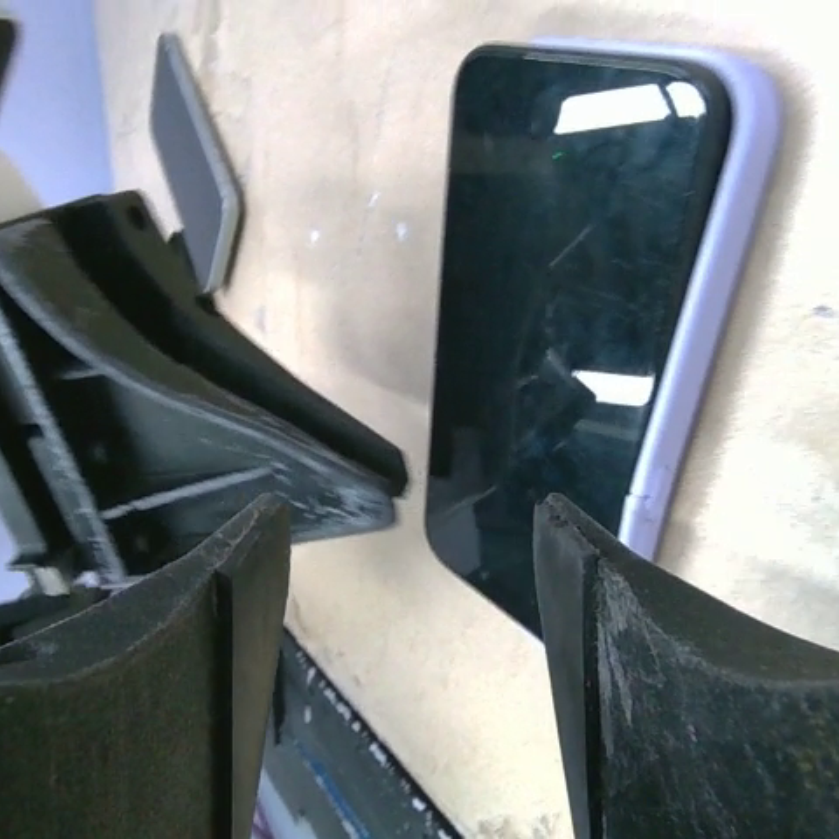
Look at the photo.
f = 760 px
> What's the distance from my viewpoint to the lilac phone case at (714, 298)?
14.8 cm.
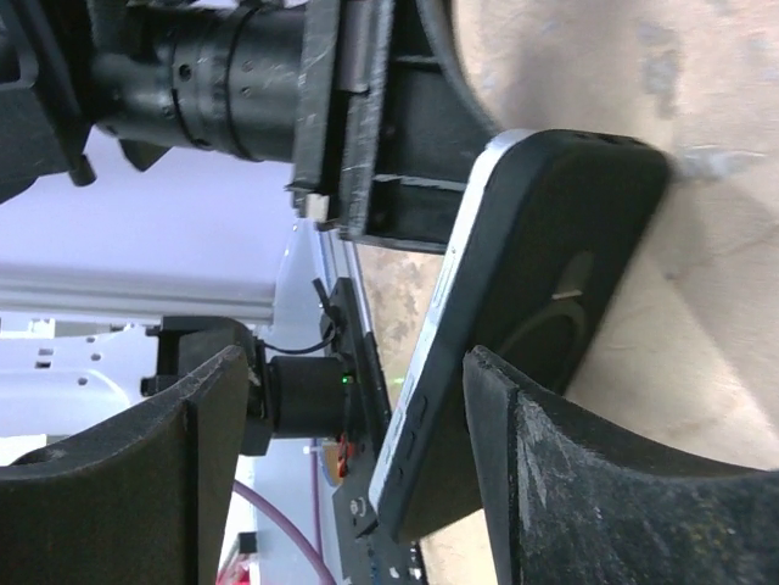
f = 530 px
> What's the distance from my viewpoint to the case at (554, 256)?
14.8 cm.
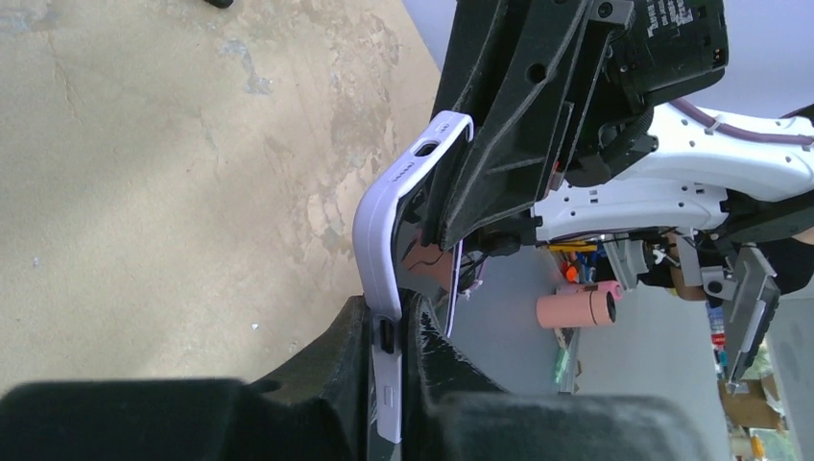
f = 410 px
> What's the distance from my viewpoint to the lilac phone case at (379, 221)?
11.1 cm.
